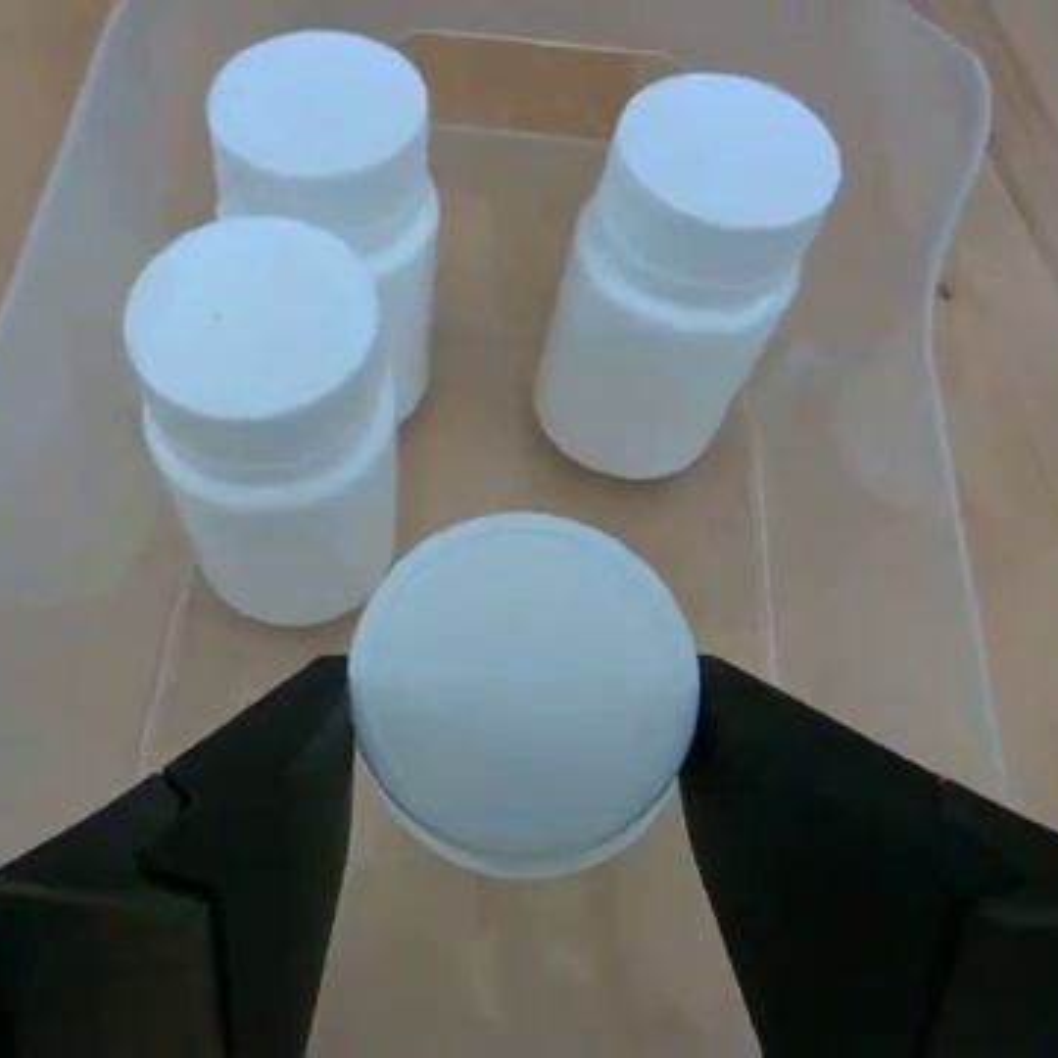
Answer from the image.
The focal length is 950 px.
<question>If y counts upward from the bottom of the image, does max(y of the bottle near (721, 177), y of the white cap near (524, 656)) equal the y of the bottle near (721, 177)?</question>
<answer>Yes.</answer>
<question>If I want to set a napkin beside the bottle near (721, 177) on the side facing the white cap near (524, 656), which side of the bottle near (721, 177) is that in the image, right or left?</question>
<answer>Left.</answer>
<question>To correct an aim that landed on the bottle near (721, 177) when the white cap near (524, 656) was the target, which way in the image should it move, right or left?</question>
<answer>Left.</answer>
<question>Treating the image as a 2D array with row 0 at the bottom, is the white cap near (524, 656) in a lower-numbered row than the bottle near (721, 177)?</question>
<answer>Yes.</answer>
